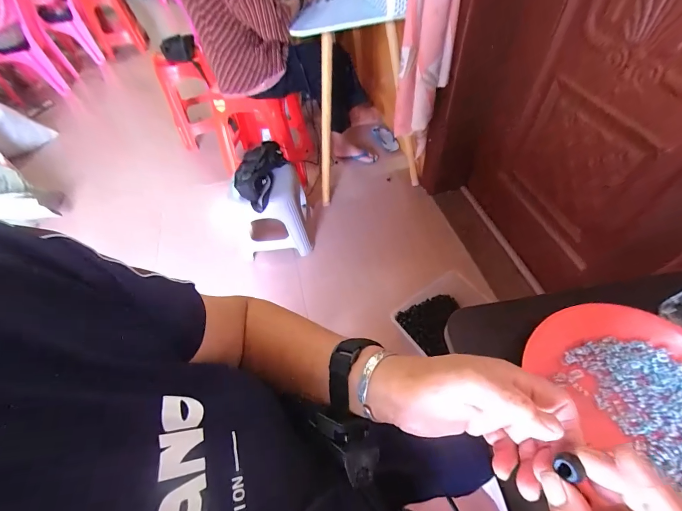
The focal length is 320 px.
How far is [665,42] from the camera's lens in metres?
0.649

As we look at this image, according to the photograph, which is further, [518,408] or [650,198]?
[650,198]

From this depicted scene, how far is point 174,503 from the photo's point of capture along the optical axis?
0.563 feet

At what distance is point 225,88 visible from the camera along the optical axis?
4.280 feet

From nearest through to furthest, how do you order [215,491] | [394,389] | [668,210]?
1. [215,491]
2. [394,389]
3. [668,210]

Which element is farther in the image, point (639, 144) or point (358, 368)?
point (639, 144)

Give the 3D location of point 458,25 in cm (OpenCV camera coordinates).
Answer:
(36.0, -70.4, 96.6)

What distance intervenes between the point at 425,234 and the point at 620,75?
1078 millimetres

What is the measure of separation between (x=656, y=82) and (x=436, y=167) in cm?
88.4

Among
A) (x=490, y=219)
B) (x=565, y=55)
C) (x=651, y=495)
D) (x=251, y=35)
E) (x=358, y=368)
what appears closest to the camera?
(x=651, y=495)

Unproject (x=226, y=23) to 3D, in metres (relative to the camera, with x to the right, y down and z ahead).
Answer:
(-0.391, -0.791, 1.076)

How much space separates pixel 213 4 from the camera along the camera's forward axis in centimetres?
100.3

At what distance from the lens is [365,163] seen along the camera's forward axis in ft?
5.681

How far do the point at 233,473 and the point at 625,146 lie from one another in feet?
3.377

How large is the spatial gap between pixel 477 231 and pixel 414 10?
1025 mm

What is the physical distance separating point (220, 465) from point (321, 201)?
1491 millimetres

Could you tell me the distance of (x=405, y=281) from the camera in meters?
1.819

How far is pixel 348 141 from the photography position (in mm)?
1985

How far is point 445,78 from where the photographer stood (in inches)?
42.96

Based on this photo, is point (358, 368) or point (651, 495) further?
point (358, 368)

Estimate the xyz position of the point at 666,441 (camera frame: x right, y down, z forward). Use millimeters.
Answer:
(288, 164, 279)

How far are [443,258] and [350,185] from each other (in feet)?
2.110

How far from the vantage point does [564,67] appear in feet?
2.950
